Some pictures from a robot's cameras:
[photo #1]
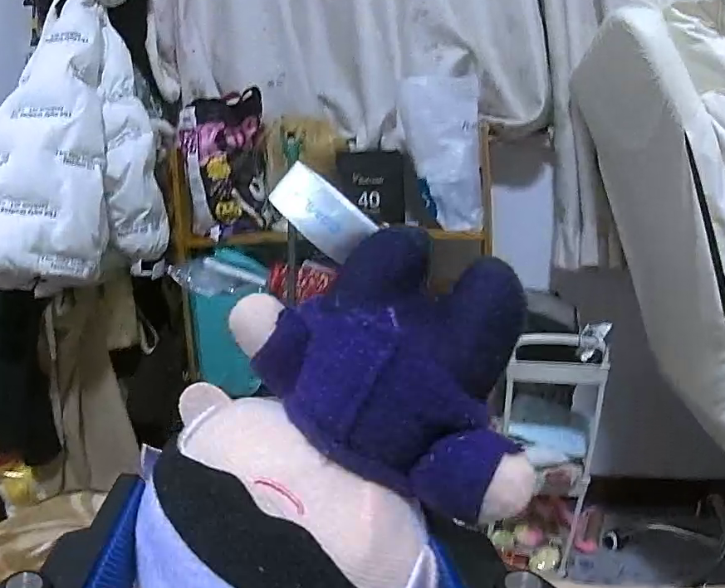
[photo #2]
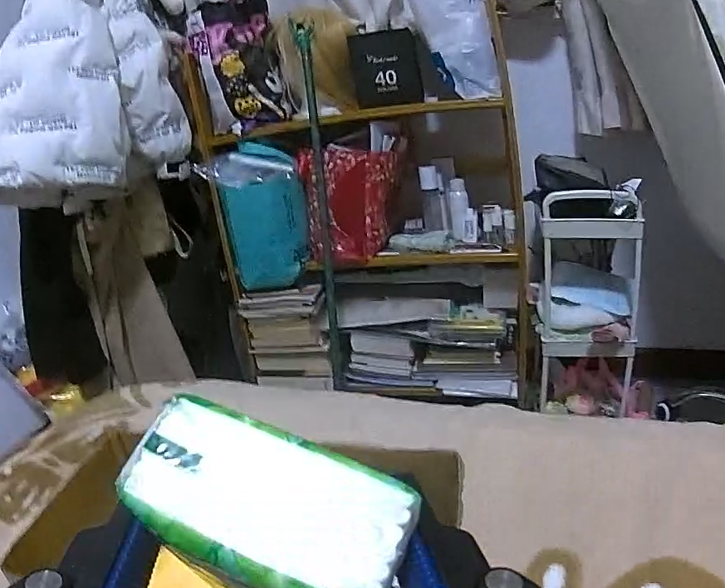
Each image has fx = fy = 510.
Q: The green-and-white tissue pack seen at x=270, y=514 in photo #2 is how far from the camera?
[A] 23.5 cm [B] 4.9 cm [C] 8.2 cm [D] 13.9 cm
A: [C] 8.2 cm
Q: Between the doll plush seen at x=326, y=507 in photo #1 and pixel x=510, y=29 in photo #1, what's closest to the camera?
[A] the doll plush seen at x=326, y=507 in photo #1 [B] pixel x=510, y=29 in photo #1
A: [A] the doll plush seen at x=326, y=507 in photo #1
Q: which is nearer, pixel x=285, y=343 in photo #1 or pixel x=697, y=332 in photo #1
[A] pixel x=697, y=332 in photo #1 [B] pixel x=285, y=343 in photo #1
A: [B] pixel x=285, y=343 in photo #1
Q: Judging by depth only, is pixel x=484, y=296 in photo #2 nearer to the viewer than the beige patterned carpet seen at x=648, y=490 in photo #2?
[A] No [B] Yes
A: [A] No
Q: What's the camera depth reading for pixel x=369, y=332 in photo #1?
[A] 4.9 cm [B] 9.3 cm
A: [B] 9.3 cm
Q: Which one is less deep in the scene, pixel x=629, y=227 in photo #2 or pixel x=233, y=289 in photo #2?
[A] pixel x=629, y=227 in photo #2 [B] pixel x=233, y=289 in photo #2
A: [A] pixel x=629, y=227 in photo #2
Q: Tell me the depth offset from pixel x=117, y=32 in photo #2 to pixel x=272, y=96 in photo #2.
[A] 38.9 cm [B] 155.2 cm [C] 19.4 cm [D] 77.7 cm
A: [C] 19.4 cm
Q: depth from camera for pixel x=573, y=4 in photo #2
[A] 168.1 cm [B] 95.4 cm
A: [B] 95.4 cm
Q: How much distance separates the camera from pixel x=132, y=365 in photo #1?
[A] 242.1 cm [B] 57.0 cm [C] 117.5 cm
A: [C] 117.5 cm
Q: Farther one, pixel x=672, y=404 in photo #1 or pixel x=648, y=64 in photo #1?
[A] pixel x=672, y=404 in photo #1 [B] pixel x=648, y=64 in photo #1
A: [A] pixel x=672, y=404 in photo #1
